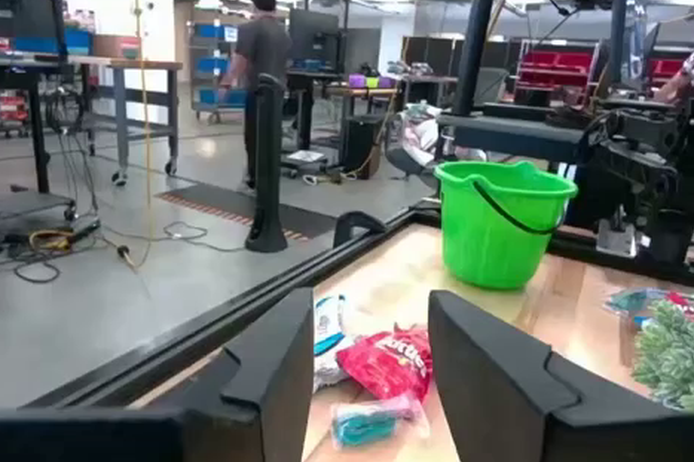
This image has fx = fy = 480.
> What move, in inches along the camera axes (x right, y down, z forward), would bring the gripper's fingertips exactly to the red candy packet?
(1.4, 3.5, 10.7)
